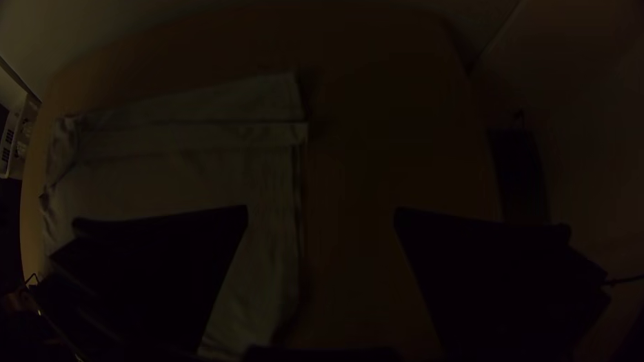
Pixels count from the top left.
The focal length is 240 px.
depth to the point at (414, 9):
37.0 centimeters
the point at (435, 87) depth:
32.2 centimeters
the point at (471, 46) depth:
51.4 centimeters
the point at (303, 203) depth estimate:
27.9 centimeters
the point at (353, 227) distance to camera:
27.4 centimeters
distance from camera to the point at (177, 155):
28.3 centimeters
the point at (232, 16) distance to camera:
34.9 centimeters
